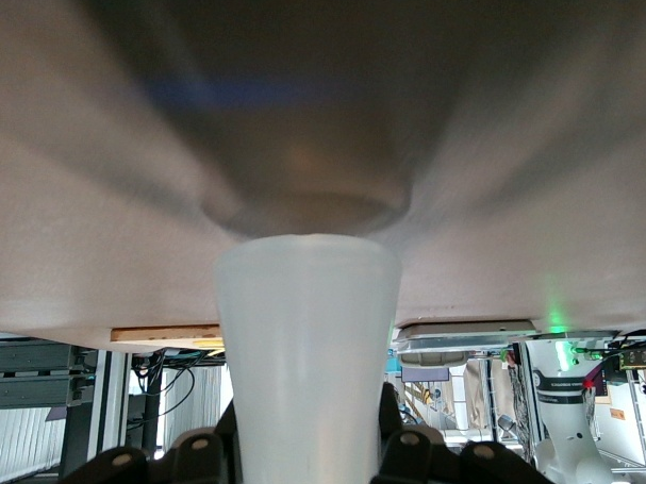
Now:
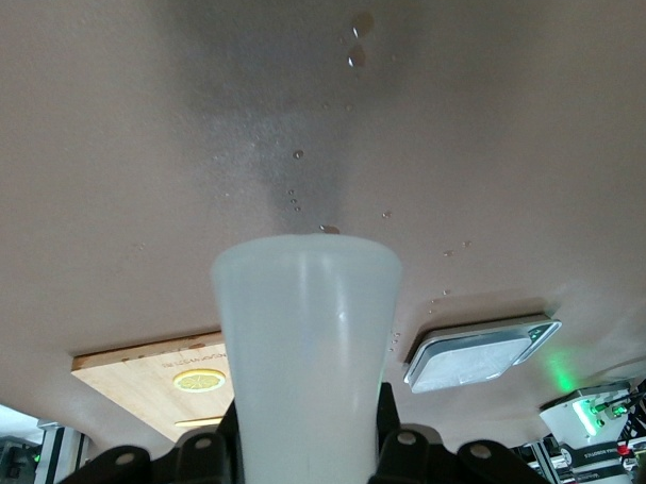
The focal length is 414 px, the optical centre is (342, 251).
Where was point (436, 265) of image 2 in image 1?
[422, 310]
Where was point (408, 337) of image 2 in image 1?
[397, 324]
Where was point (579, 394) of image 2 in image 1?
[565, 335]
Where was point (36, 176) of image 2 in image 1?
[57, 297]
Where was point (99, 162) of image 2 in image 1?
[107, 294]
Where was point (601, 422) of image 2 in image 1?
[576, 361]
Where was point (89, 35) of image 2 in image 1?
[81, 270]
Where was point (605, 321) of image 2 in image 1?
[592, 319]
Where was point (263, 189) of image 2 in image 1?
hidden
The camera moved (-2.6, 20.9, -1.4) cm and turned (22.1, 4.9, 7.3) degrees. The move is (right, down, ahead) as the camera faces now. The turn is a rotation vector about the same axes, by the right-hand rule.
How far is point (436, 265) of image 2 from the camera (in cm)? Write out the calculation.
In image 1: (422, 310)
Lens distortion: small
With the camera's turn undone = (422, 310) rotated by (-22.1, -4.9, -7.3) degrees = (413, 479)
Shift in y = 479 - 265 = 214 px
Pixels from centre = 479 - 251 = 228 px
Depth = (focal length * move down - pixels from centre * move ahead) / shift = (414 * 20.9 - 228 * (-1.4)) / 214 = (8652.6 - (-319.2)) / 214 = 8971.8 / 214 = 41.9 cm
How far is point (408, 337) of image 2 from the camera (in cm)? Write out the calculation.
In image 1: (397, 324)
Lens distortion: small
With the camera's turn undone = (397, 324) rotated by (-22.1, -4.9, -7.3) degrees = (388, 502)
Shift in y = 502 - 337 = 165 px
Pixels from centre = 502 - 251 = 251 px
Depth = (focal length * move down - pixels from centre * move ahead) / shift = (414 * 20.9 - 251 * (-1.4)) / 165 = (8652.6 - (-351.4)) / 165 = 9004 / 165 = 54.6 cm
